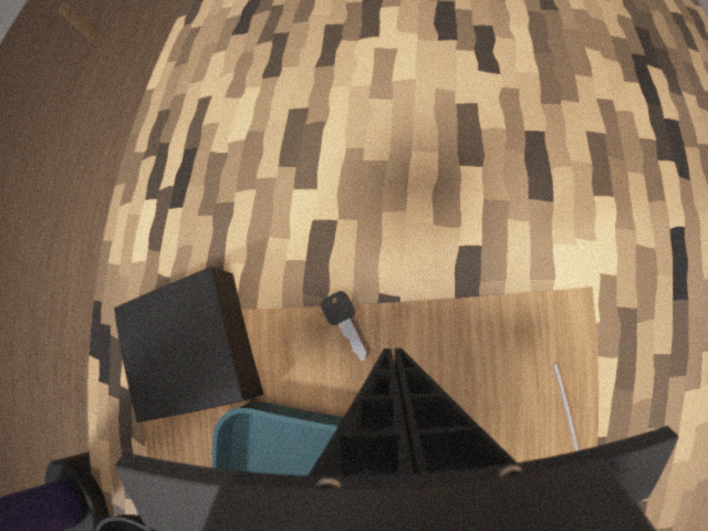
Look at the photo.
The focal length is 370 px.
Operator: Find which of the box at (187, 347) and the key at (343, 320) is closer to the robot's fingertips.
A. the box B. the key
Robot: B
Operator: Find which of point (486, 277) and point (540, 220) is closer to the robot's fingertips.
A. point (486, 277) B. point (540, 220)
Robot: A
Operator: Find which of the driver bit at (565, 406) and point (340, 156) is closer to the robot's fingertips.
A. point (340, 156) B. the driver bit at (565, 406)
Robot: B
